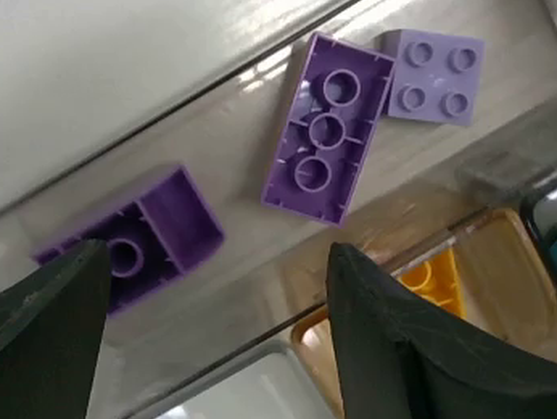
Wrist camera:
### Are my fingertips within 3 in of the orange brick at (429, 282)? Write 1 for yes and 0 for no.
0

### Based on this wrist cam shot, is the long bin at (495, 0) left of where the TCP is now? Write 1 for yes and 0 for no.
0

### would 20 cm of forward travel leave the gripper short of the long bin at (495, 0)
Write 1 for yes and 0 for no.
0

